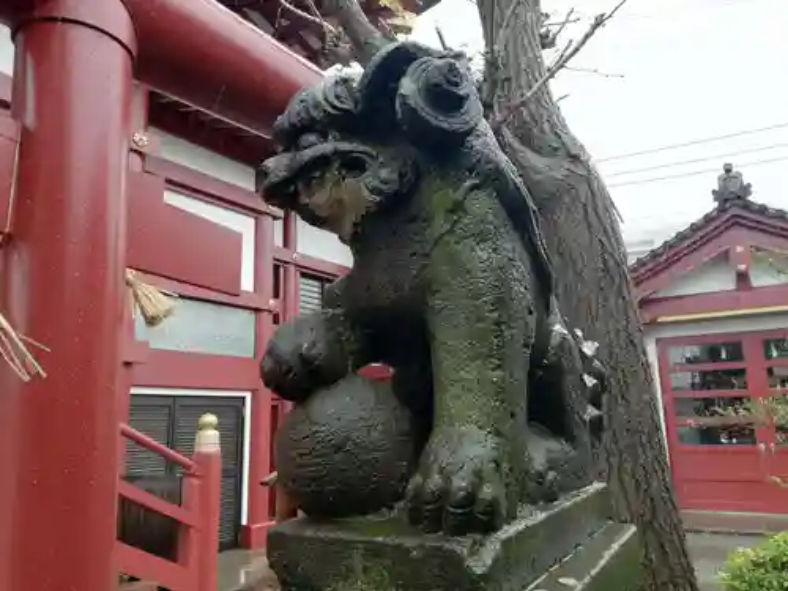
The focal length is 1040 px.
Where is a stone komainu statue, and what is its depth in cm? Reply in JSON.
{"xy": [427, 303], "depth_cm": 175.1}
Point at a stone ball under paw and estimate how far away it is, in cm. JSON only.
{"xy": [345, 449], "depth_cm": 167.6}
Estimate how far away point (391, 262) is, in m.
1.783
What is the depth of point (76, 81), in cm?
253.4
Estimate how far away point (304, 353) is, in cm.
178.6
